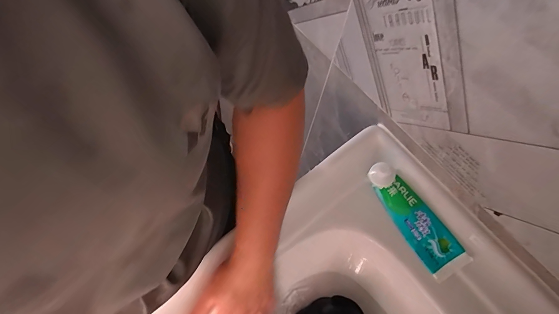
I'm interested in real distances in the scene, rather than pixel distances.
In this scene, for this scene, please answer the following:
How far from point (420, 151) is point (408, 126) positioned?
0.042m

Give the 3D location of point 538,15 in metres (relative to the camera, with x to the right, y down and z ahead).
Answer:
(0.207, -0.113, 0.246)

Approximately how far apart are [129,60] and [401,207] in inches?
15.89

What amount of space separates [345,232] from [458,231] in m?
0.157

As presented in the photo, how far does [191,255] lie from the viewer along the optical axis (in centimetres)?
33.8

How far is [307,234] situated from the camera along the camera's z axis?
1.493 ft

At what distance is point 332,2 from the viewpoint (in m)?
0.419

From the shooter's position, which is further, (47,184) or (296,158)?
(296,158)

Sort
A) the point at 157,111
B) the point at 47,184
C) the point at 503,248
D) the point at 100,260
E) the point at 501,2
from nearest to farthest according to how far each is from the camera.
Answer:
1. the point at 47,184
2. the point at 157,111
3. the point at 100,260
4. the point at 501,2
5. the point at 503,248

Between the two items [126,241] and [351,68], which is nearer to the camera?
[126,241]

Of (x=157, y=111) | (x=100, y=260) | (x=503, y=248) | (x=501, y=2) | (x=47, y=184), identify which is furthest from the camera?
(x=503, y=248)

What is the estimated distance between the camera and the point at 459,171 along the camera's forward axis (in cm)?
40.8

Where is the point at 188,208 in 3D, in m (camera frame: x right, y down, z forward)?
(-0.073, 0.041, 0.242)

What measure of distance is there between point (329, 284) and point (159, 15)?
44.2 cm

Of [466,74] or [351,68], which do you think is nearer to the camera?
[466,74]

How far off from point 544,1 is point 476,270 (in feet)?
1.109

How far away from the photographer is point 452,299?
1.376ft

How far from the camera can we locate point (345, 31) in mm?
432

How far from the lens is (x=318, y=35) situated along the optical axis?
48.1 cm

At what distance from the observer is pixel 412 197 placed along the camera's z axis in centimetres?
44.7

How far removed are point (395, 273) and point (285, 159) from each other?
250 millimetres

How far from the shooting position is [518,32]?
264 millimetres

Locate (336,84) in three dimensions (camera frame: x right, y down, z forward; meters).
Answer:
(0.096, -0.123, 0.519)
